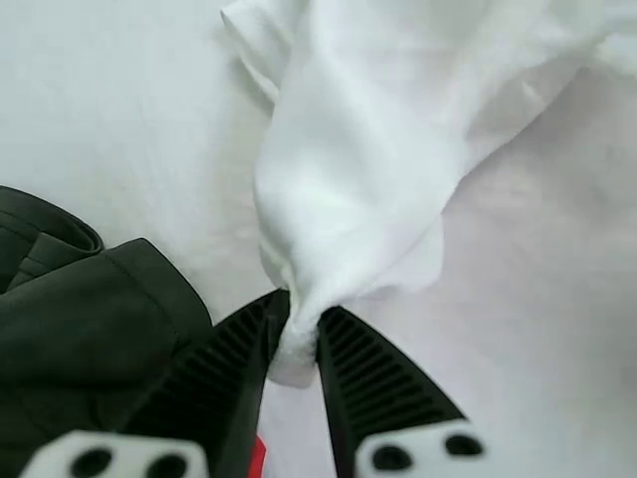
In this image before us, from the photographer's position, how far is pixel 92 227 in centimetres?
23.2

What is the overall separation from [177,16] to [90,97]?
6.2cm

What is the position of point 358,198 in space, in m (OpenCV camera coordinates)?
(0.013, -0.013, 0.142)

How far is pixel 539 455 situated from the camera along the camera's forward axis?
0.18 m

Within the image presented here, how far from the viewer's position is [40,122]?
0.790ft

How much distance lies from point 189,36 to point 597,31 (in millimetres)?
171

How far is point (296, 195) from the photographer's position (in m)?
0.14

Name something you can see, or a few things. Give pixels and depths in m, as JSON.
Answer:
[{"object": "dark shirt", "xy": [81, 330], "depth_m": 0.193}, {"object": "white shirt", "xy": [368, 169], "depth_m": 0.143}]

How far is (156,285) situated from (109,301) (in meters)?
0.02

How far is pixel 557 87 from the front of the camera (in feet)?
0.52

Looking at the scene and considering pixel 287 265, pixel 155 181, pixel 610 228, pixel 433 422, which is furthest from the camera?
pixel 155 181

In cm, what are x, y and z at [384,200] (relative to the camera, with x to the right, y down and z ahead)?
(2.1, -1.2, 14.3)

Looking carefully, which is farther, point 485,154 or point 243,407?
point 485,154

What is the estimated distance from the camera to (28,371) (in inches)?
7.44

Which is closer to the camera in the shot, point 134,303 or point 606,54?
point 606,54

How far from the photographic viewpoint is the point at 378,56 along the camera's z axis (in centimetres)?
16.4

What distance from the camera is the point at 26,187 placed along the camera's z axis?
0.798ft

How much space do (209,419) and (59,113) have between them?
216 mm
